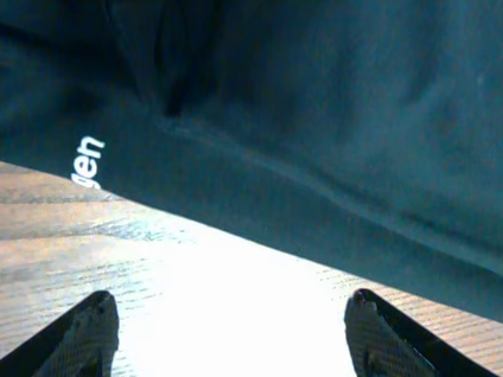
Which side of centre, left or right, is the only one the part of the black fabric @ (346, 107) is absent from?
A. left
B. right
A.
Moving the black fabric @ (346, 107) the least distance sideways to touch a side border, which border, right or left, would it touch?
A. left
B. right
B.
